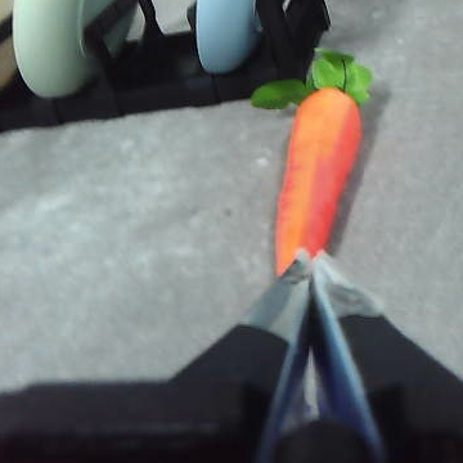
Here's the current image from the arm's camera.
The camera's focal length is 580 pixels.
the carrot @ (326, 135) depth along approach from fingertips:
0.20 metres
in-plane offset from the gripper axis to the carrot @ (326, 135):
right 0.01 metres / down 0.03 metres
